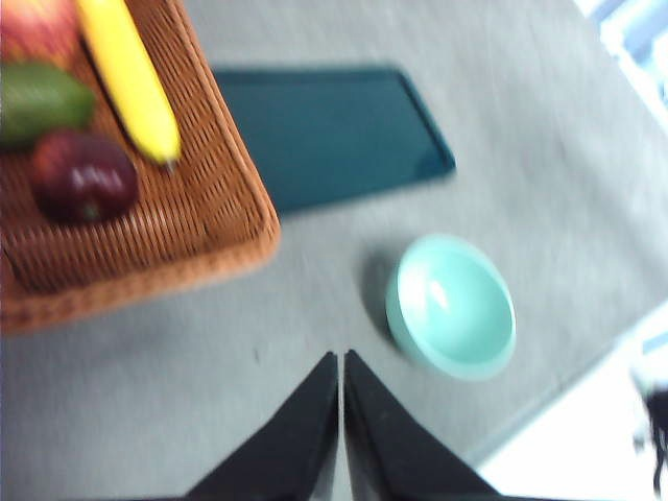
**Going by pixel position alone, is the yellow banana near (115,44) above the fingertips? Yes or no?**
yes

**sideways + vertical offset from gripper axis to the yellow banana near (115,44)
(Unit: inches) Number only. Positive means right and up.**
[-6.7, 3.6]

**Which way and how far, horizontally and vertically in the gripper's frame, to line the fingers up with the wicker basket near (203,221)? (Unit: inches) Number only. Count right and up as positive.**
[-4.4, -1.5]

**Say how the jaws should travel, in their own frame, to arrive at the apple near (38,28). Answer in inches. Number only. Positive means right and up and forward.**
[-8.0, 3.9, 9.6]

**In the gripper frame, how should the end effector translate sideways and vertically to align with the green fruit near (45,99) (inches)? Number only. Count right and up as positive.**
[-7.5, 2.2]

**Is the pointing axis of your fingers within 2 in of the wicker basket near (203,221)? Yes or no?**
no

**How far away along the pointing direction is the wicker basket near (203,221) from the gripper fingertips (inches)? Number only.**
10.0

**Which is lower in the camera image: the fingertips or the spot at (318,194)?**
the fingertips

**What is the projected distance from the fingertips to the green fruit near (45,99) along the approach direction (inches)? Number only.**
8.5

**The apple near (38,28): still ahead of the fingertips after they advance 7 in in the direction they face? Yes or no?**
yes

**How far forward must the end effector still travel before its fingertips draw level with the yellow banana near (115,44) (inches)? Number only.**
11.1

